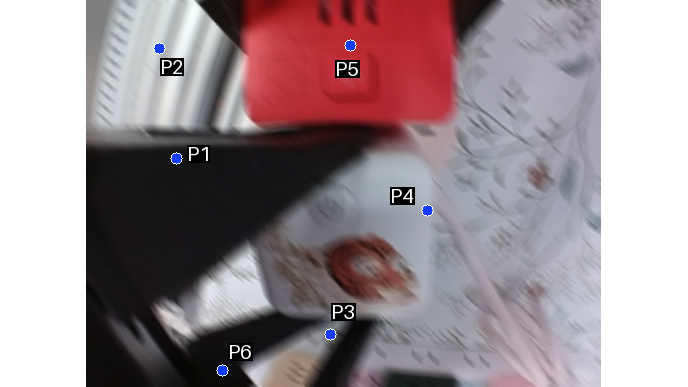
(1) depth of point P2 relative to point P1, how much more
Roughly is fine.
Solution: 6 in.
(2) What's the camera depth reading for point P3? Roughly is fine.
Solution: 9 in.
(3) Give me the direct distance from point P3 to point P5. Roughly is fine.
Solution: 9 in.
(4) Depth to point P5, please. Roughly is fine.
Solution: 3 in.
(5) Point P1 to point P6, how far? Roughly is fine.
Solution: 3 in.
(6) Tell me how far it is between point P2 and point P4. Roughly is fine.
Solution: 9 in.
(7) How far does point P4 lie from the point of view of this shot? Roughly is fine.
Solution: 3 in.
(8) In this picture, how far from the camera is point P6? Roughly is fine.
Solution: 3 in.
